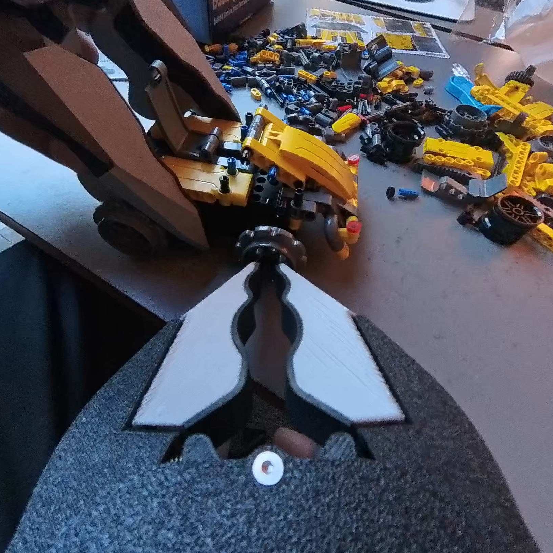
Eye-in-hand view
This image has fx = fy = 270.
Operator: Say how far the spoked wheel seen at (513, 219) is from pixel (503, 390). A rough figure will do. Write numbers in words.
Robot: eleven centimetres
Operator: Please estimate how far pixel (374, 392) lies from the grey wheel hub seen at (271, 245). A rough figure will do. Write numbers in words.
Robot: nine centimetres
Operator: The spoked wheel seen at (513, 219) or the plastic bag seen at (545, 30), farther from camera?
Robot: the plastic bag
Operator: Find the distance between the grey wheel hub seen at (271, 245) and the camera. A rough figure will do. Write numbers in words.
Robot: fourteen centimetres
